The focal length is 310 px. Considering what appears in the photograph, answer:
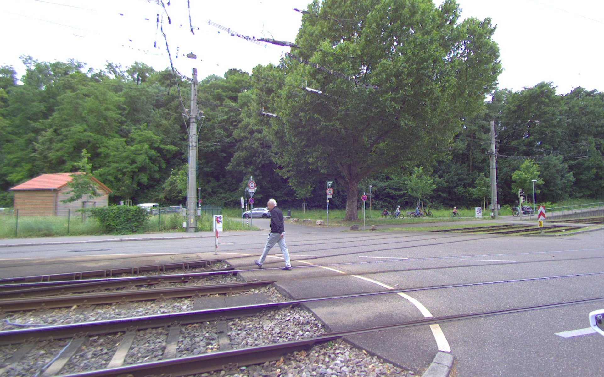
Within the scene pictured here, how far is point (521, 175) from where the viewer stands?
4176 centimetres

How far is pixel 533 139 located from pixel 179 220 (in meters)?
54.6

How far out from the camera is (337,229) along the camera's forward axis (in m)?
21.4

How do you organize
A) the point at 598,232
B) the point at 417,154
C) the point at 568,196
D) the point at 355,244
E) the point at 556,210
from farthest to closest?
the point at 568,196
the point at 556,210
the point at 417,154
the point at 598,232
the point at 355,244

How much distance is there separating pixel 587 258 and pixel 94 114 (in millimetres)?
62674

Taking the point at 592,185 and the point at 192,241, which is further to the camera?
the point at 592,185

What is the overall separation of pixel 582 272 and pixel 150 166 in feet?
179

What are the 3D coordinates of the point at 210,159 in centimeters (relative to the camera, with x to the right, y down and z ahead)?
(-1595, -509, 5255)

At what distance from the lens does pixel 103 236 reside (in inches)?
667

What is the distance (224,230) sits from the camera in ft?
66.9

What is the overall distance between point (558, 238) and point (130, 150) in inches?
2094

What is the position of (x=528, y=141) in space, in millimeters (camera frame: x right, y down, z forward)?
(35630, -7521, 49351)

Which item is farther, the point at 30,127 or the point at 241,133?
the point at 30,127

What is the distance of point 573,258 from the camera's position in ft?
29.2

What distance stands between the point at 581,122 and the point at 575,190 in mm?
9932

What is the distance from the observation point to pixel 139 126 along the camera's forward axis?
5745 centimetres

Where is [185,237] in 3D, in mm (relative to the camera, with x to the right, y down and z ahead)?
(-6299, 2367, 16452)

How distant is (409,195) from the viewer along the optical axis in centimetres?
5114

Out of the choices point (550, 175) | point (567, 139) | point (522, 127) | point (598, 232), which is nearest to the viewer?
point (598, 232)

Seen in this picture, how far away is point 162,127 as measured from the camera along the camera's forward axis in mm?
53443

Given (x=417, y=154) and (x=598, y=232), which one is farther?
(x=417, y=154)

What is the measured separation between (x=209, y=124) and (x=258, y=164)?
10422 millimetres

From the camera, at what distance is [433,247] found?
37.0 feet
